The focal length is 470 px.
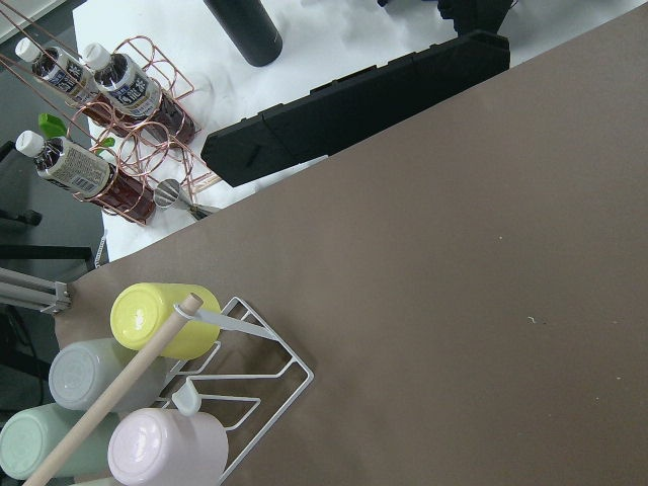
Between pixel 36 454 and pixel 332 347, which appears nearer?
pixel 36 454

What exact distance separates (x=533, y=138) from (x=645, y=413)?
0.280 metres

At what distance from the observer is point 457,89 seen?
0.568 meters

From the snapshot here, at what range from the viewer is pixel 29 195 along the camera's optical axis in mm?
1936

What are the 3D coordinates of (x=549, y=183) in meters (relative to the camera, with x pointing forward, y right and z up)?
(0.479, 0.229, 0.063)

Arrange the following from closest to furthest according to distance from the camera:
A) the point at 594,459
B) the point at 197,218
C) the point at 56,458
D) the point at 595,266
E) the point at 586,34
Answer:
the point at 56,458
the point at 594,459
the point at 595,266
the point at 586,34
the point at 197,218

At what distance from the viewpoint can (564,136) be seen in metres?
0.488

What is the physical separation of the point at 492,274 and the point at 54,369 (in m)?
0.411

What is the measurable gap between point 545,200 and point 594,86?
13.8 centimetres

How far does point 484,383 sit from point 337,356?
0.147m

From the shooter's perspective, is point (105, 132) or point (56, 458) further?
point (105, 132)

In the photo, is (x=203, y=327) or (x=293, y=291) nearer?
(x=203, y=327)

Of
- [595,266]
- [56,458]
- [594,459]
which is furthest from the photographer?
[595,266]

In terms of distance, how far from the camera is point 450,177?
0.514m

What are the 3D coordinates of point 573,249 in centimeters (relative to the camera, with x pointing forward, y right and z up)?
(45.3, 24.0, -0.4)

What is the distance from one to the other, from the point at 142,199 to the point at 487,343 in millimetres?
531

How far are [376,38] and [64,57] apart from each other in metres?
0.458

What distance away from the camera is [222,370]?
1.740 ft

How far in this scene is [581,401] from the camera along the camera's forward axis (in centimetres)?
41.5

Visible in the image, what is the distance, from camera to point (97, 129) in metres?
0.815

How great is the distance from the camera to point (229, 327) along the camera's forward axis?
42.0 cm

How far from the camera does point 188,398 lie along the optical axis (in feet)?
1.179

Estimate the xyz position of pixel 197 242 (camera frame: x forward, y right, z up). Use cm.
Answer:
(59.1, -15.9, 0.4)
